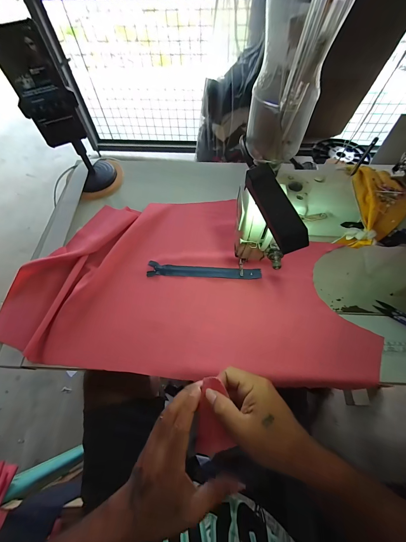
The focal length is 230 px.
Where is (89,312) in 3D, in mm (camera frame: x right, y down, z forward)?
(-210, 77, 413)

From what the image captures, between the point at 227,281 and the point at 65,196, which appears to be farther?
the point at 65,196

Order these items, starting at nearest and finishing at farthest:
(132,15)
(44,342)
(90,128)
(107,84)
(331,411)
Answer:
(44,342)
(331,411)
(132,15)
(107,84)
(90,128)

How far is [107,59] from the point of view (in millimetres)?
1349

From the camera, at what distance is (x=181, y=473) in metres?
0.237

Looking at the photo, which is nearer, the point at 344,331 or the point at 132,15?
the point at 344,331

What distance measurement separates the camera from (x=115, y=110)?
5.087ft

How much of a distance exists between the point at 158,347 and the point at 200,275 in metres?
0.160

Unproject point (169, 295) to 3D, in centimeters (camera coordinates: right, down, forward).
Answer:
(-6.6, 4.8, 44.7)

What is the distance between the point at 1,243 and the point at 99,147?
3.257 feet

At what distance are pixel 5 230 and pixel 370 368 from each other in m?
1.870

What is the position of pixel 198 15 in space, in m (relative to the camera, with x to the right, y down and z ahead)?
(-0.025, -1.291, 1.149)

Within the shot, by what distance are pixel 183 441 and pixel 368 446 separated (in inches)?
45.08

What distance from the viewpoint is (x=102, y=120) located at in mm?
1603

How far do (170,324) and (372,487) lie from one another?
0.361 meters

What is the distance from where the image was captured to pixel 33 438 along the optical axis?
913 mm

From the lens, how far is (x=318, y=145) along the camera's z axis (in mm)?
1553

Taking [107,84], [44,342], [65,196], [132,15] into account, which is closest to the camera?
[44,342]

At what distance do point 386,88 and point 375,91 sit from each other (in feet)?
0.173

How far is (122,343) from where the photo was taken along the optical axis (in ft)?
1.313

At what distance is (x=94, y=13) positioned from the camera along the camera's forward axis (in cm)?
118.9

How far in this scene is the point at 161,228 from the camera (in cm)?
51.2
